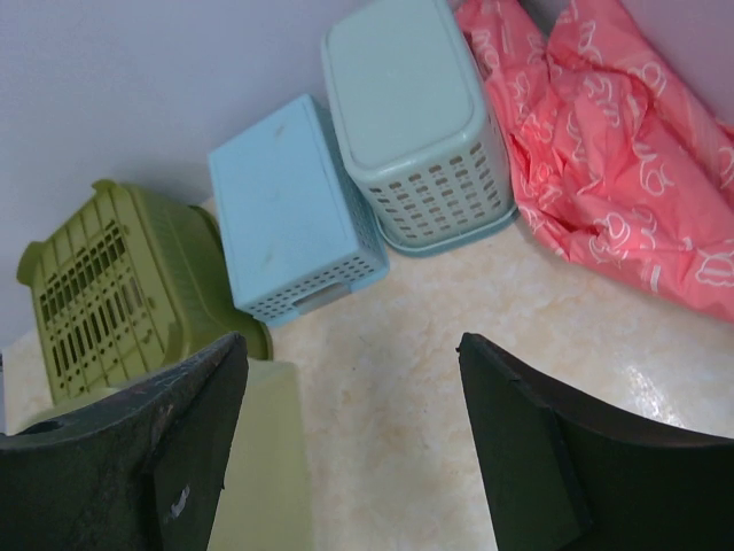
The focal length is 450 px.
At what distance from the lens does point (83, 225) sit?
66.5cm

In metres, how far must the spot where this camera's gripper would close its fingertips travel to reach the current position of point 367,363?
0.449

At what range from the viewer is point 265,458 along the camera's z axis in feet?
1.721

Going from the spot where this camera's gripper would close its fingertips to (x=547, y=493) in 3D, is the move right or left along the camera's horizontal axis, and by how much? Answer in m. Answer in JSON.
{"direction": "right", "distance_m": 0.037}

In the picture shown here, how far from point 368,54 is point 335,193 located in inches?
6.55

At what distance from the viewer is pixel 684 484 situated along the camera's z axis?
0.050 m

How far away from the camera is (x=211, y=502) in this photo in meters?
0.113

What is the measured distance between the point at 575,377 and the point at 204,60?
0.599 meters

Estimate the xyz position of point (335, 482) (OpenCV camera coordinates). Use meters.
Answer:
(-0.040, 0.256, 0.563)

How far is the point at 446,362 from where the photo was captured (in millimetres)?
548

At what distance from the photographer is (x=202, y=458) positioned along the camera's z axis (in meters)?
0.107

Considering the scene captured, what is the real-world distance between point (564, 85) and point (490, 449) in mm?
489

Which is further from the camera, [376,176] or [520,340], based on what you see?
[520,340]

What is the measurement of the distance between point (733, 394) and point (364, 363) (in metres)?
0.393

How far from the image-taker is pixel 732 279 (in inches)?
15.38

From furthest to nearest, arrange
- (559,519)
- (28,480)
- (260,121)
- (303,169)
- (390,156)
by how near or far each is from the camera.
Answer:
(260,121) → (303,169) → (390,156) → (559,519) → (28,480)

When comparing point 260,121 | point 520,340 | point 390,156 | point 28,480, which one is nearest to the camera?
point 28,480

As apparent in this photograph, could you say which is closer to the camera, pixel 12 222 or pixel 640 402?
pixel 640 402

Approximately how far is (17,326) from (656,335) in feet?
3.567

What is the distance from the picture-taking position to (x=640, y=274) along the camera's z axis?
425 millimetres

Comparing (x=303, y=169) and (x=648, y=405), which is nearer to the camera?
(x=648, y=405)

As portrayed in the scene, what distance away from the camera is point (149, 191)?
666 millimetres

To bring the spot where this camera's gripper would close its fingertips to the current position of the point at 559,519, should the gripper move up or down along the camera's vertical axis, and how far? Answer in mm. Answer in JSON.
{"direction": "down", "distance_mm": 22}

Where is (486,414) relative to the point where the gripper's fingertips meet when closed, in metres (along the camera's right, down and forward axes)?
(0.036, 0.016, -0.029)

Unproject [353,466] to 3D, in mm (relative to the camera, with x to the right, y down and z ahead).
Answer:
(-16, 234, 560)

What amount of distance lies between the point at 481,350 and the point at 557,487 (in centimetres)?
5.1

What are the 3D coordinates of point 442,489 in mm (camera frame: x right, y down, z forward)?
(86, 241, 512)
